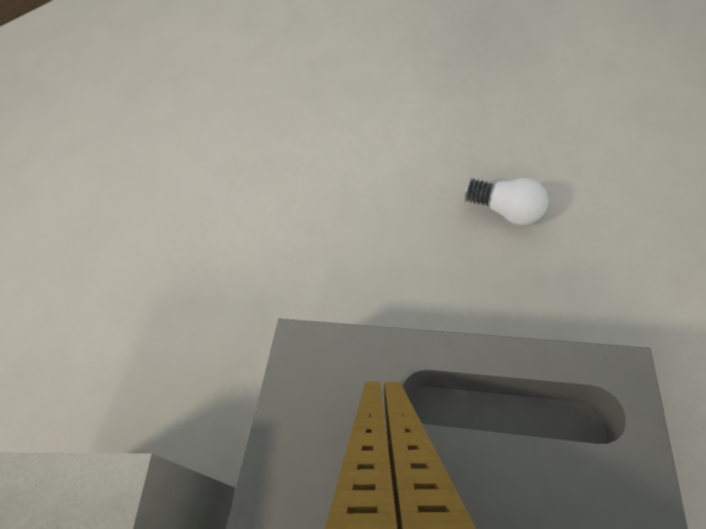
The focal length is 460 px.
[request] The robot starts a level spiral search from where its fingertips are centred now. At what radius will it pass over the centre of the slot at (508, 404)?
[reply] 4 centimetres
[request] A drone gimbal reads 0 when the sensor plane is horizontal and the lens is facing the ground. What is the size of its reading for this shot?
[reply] 33 degrees
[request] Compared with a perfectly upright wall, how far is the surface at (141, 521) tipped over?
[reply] 0 degrees
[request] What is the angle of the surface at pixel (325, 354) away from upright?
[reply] 90 degrees
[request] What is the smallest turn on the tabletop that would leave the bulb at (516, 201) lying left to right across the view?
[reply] 23 degrees
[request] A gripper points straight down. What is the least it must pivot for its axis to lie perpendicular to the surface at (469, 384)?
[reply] 90 degrees
